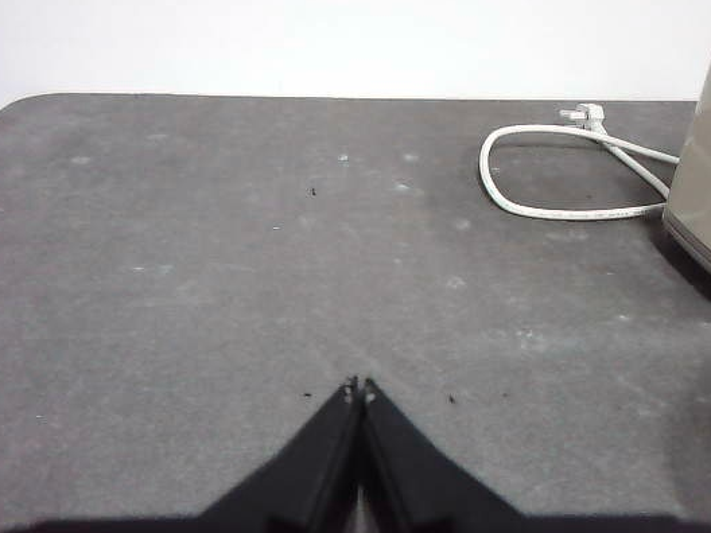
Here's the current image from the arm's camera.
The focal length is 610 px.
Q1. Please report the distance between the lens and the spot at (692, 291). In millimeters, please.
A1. 397 mm

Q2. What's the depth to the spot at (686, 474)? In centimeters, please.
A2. 27.0 cm

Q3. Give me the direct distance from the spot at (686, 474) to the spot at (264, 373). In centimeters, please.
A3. 20.4 cm

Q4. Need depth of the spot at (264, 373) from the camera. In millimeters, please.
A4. 321 mm

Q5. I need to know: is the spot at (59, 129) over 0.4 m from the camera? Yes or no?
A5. yes

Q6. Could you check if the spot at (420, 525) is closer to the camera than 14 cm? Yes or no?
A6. yes

